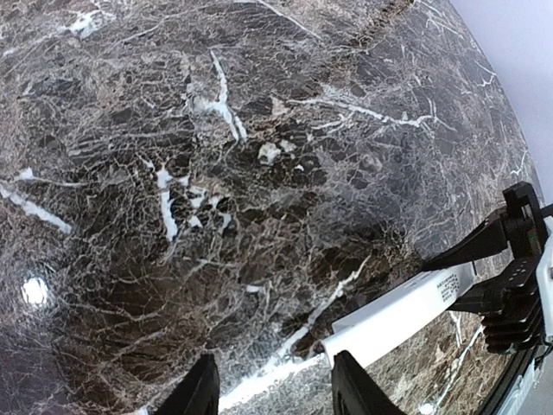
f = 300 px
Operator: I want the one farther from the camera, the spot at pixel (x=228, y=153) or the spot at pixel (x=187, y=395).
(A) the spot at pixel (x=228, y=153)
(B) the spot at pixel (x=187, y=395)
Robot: A
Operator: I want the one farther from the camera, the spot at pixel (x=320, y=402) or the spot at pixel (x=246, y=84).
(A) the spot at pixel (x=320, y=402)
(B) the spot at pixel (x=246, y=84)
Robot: B
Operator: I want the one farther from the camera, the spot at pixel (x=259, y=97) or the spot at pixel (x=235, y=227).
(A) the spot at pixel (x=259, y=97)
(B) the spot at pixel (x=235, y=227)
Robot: A
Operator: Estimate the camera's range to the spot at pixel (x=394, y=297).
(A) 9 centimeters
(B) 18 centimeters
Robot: B
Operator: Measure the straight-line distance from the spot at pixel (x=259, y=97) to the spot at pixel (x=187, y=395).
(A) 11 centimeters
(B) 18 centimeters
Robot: B
